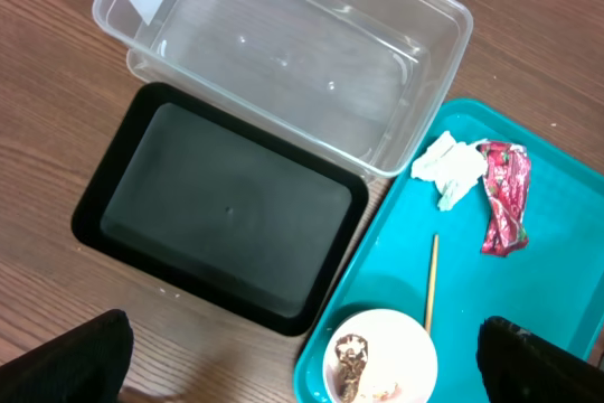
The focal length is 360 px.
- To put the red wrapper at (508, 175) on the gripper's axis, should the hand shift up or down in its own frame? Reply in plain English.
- It's down.
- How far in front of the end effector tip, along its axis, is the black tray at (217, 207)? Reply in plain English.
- Estimated 29.7 cm.
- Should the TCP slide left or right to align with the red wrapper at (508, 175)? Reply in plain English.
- Easy: right.
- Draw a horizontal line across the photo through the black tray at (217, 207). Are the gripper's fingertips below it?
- Yes.
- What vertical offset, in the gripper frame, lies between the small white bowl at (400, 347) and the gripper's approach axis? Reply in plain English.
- Estimate: 24.7 cm down.
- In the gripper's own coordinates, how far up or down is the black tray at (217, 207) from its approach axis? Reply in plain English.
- It's 11.4 cm down in the gripper's frame.
